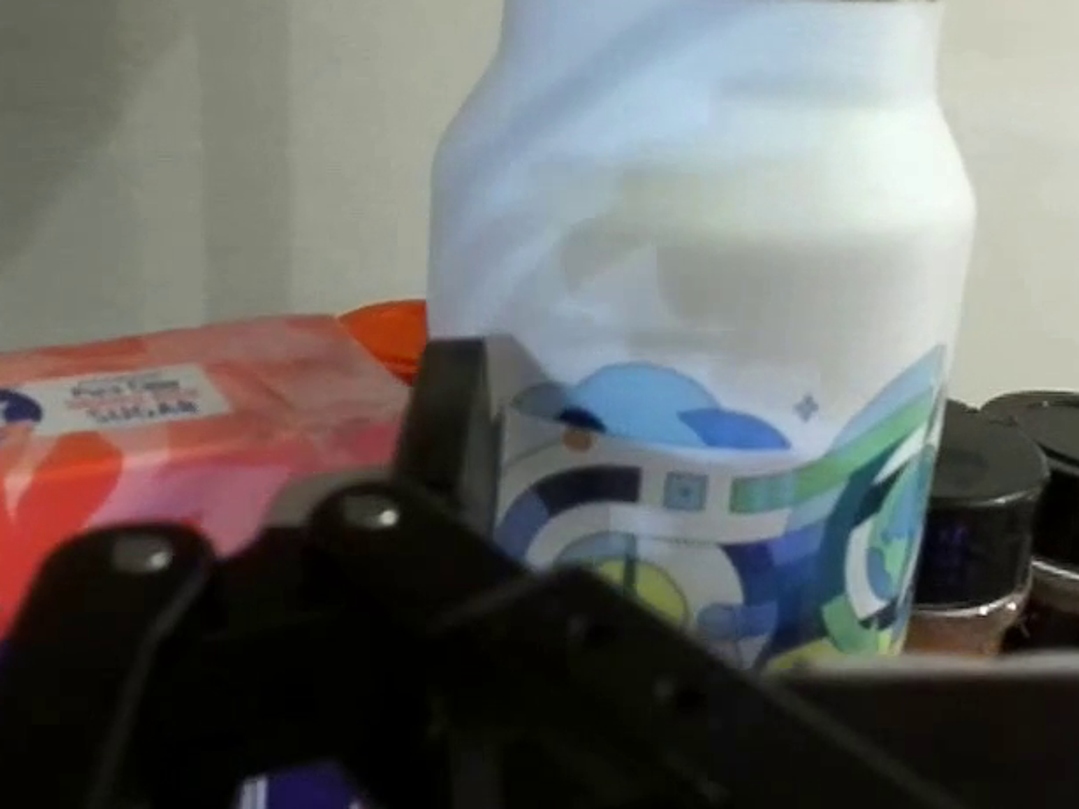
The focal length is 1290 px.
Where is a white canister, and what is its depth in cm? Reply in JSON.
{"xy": [701, 187], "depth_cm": 15.1}
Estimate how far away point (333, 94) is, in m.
0.515
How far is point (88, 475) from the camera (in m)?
0.147
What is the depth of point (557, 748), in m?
0.086
